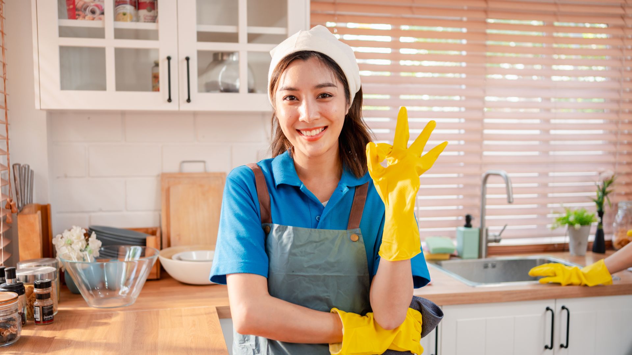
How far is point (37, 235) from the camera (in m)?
1.849
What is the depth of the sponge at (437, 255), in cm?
239.8
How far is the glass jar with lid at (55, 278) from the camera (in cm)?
170.9
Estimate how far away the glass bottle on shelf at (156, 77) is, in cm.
193.4
